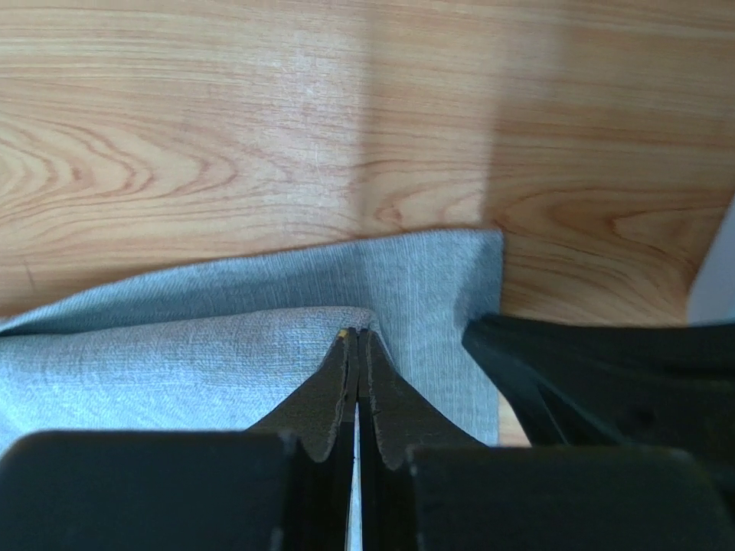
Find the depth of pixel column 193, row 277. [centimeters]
18.6 centimeters
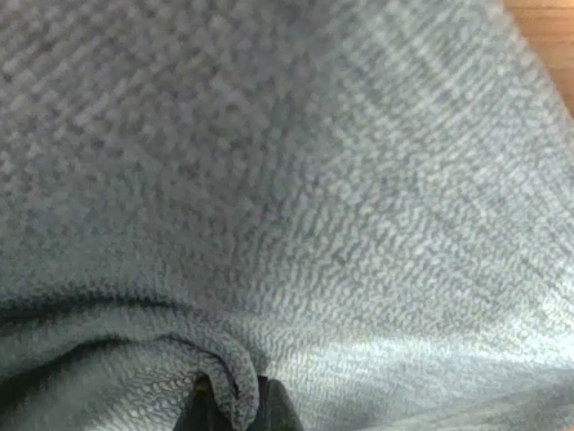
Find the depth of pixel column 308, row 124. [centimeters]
9.0 centimeters
